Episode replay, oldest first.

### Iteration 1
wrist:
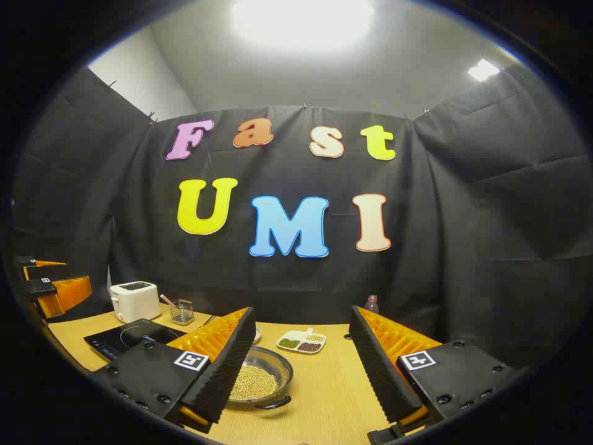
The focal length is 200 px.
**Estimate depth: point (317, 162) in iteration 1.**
967 mm.

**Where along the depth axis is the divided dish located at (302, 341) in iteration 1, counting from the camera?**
590 mm.


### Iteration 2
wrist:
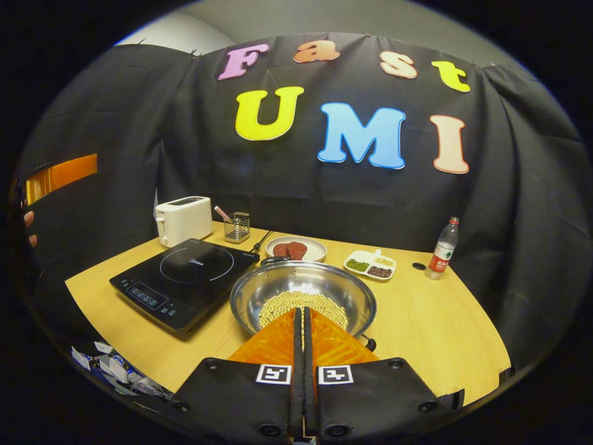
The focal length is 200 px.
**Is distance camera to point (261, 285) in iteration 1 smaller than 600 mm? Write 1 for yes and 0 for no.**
0

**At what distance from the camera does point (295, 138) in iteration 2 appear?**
775 mm.

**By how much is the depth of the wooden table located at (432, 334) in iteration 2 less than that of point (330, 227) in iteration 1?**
604 mm.

